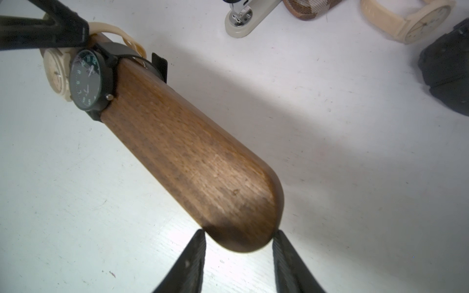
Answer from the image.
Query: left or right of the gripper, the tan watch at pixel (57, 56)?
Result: left
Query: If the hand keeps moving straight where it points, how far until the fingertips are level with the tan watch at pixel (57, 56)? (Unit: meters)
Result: Approximately 0.069 meters.
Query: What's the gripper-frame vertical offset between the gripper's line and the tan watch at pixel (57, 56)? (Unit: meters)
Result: 0.089 meters up.
